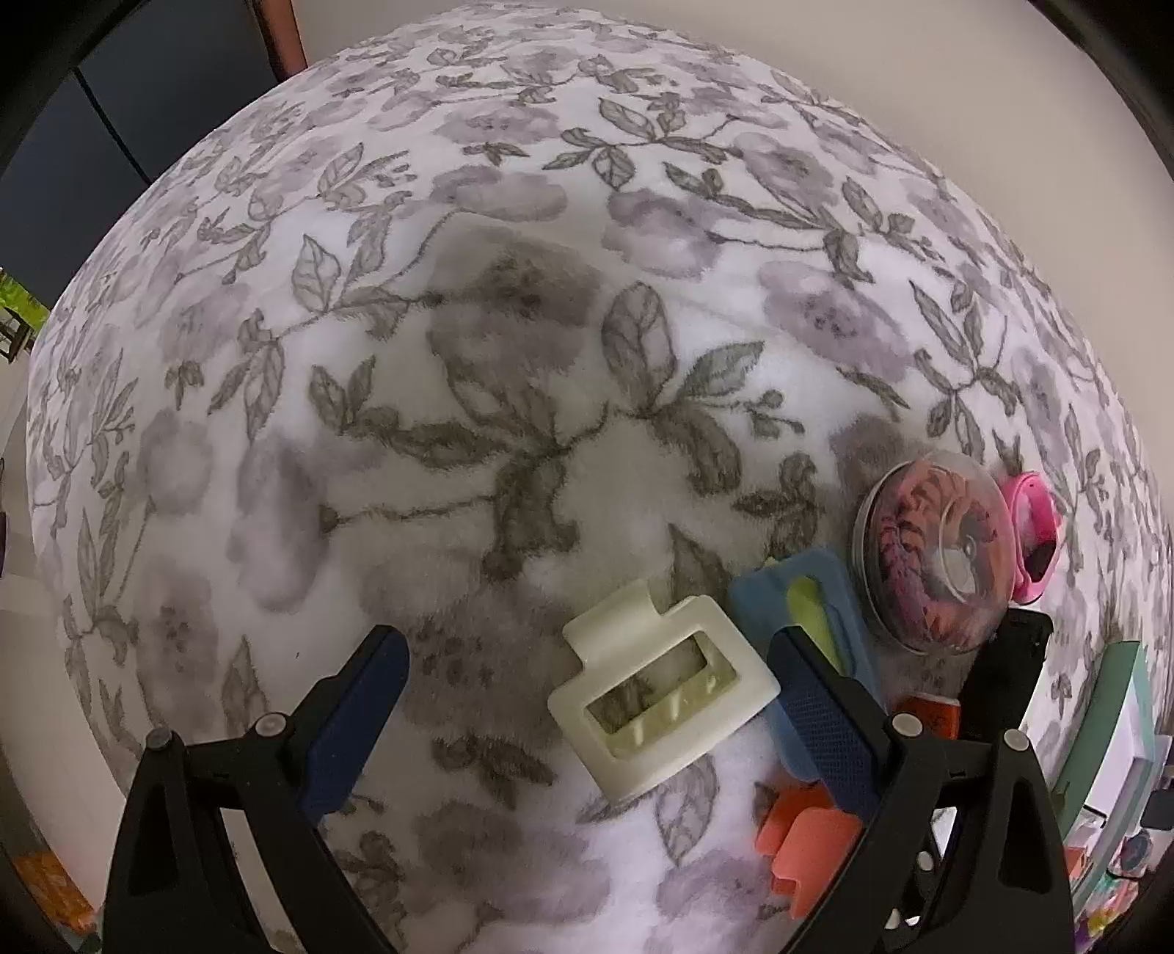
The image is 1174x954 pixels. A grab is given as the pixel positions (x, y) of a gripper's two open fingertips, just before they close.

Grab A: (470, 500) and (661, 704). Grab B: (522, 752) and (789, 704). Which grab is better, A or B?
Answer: B

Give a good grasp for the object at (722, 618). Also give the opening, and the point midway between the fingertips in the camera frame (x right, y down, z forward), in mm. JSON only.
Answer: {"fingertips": [[531, 740], [743, 596]], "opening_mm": 74, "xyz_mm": [16, 47, 120]}

